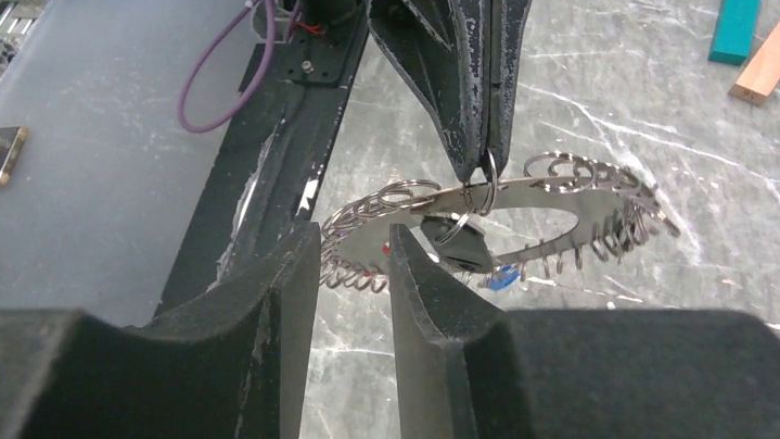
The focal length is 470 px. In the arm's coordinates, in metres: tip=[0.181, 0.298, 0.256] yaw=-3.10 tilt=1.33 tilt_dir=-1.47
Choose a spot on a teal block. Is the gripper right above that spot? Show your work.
Teal block: pixel (736, 23)
Going straight down, the gripper lands at: (366, 252)
Error right in the picture ~ 0.274 m
Error up in the picture ~ 0.247 m
Picture right, in the arm's axes = (cos(yaw), sin(yaw)) = (cos(-3.10), sin(-3.10)) = (-0.999, -0.042)
Picture up, in the arm's axes = (-sin(yaw), cos(yaw)) = (0.042, -0.999)
Move = error right * picture right + error up * picture up = 0.274 * (-0.999, -0.042) + 0.247 * (0.042, -0.999) = (-0.263, -0.258) m
New position = tip + move = (0.181, 0.298) + (-0.263, -0.258) = (-0.082, 0.040) m
Length of the move = sqrt((-0.263)**2 + (-0.258)**2) = 0.368 m
Lined up (within 0.02 m)? 0.368 >= 0.02, so no
